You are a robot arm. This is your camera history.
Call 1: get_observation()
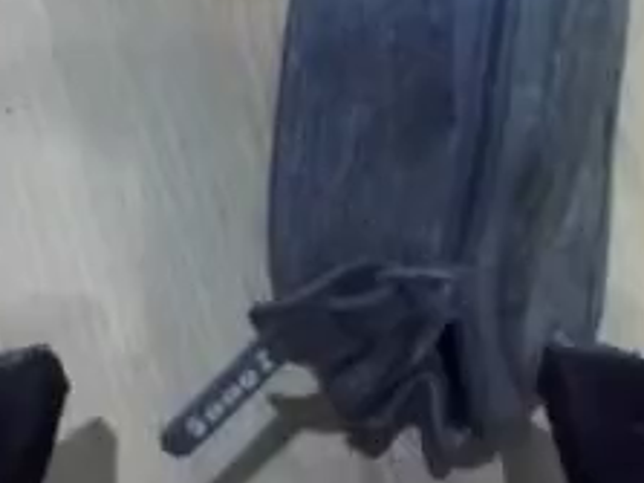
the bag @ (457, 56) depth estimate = 18.7 centimetres
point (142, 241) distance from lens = 27.0 centimetres
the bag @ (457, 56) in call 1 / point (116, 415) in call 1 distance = 12.6 centimetres
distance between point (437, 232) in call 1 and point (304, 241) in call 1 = 5.1 centimetres
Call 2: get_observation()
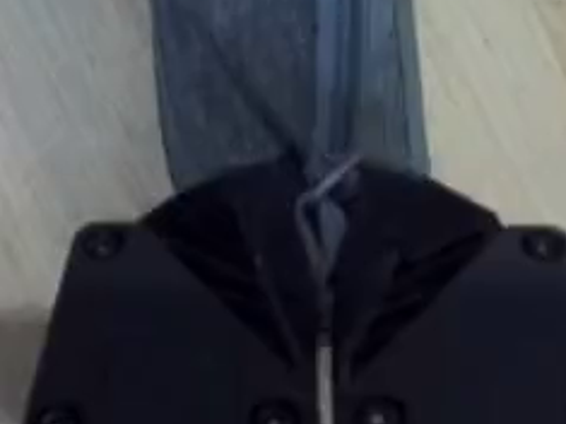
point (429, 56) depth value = 29.6 centimetres
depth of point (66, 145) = 26.8 centimetres
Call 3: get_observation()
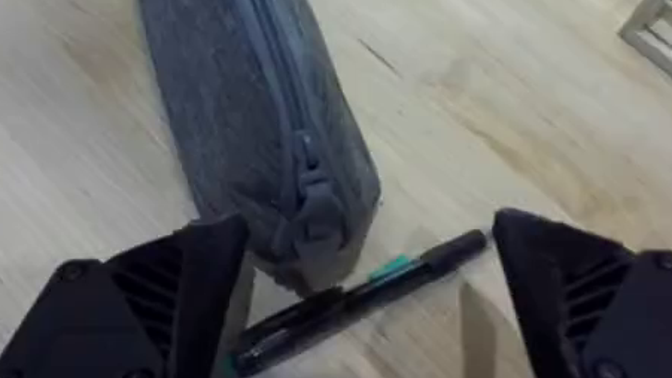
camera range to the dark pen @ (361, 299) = 23.0 centimetres
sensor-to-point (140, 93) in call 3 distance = 27.8 centimetres
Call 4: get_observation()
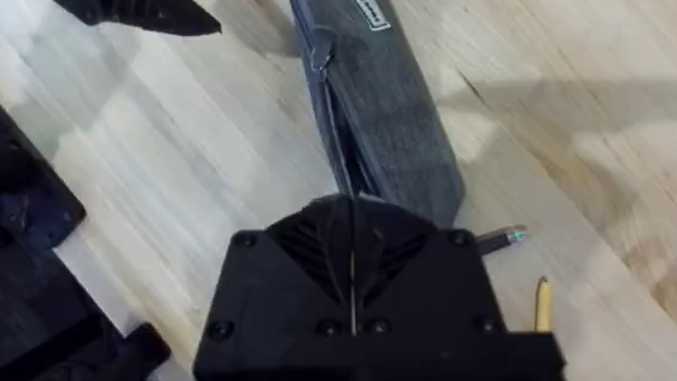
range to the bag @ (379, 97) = 30.0 centimetres
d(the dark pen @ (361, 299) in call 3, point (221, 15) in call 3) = 12.5 centimetres
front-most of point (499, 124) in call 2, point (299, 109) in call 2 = point (299, 109) in call 2
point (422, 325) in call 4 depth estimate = 11.5 centimetres
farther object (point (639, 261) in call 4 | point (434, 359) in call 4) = point (639, 261) in call 4
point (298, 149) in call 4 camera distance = 40.0 centimetres
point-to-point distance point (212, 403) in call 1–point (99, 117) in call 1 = 8.3 centimetres
